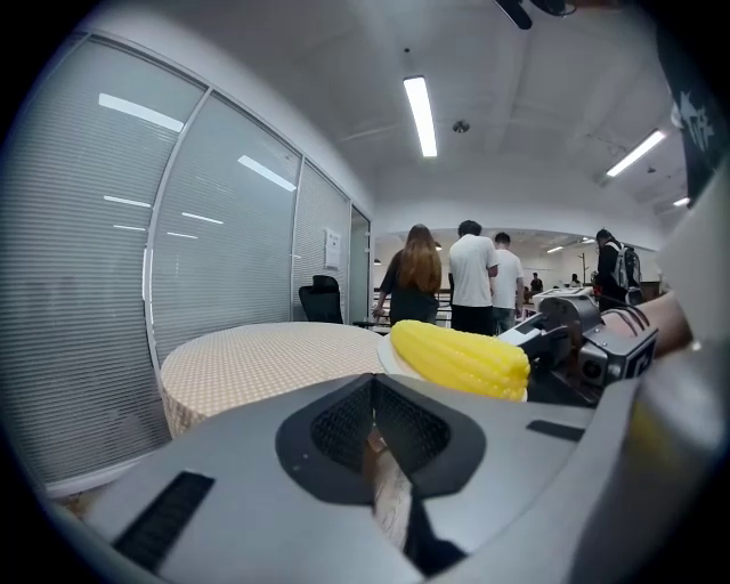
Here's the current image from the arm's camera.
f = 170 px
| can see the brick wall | No. |
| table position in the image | <264, 358> |
